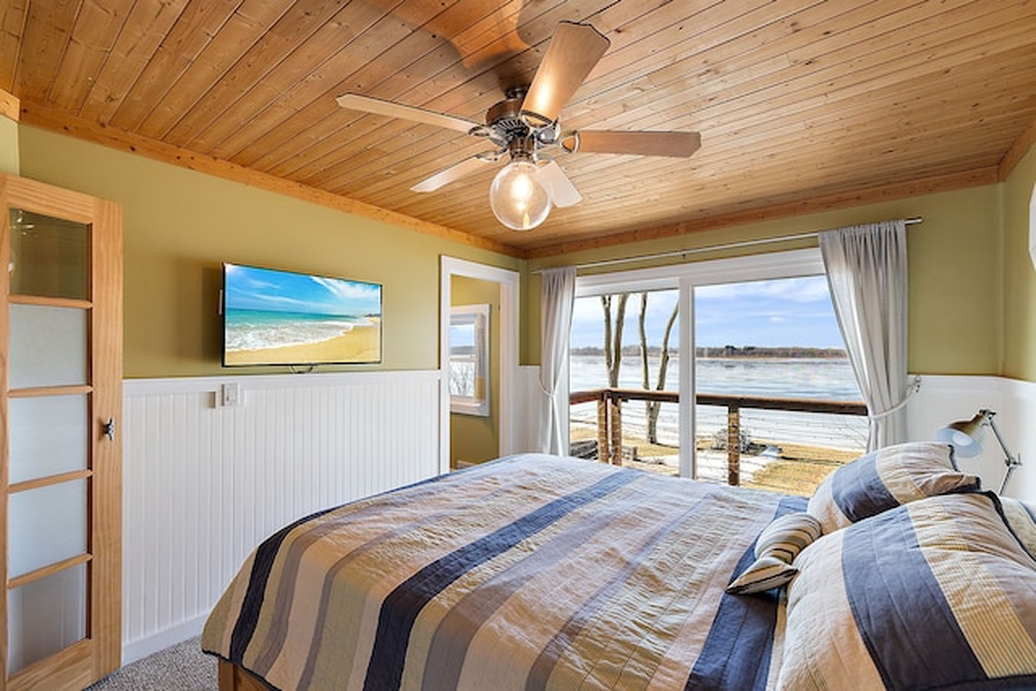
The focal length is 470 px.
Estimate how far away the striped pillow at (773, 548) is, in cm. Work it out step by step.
Endpoints: (805, 512), (752, 594)
Actual span ~ 26.8 cm
Span in the image = sqrt((805 - 752)**2 + (594 - 512)**2) = 98 px
Depth = focal length * actual span / span in the image = 470 * 26.8 / 98 = 128.5 cm
